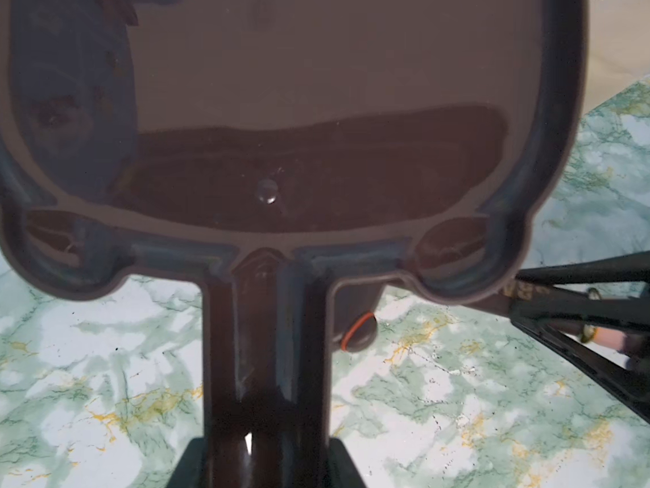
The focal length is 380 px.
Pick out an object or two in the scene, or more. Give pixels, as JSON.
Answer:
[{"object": "dustpan", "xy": [261, 70]}]

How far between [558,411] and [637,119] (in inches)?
14.74

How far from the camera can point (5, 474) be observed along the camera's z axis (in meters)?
0.223

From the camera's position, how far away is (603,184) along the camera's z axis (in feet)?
1.596

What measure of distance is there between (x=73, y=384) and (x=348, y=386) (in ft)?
0.691

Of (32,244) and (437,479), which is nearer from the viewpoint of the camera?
(32,244)

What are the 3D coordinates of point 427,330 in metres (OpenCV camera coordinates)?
(0.087, 0.071, 0.358)

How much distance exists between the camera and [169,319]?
0.940ft

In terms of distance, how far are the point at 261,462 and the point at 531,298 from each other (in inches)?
8.06

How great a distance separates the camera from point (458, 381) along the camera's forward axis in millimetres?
353

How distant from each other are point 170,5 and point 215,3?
0.010m

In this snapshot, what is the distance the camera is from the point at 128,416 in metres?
0.258

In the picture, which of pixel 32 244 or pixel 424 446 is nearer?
pixel 32 244

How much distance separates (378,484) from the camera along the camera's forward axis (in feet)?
0.999

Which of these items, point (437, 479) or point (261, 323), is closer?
point (261, 323)

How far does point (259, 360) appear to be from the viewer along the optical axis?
0.082m

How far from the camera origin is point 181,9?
8.2 cm

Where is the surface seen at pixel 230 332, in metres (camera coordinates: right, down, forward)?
(-0.021, 0.018, 0.080)
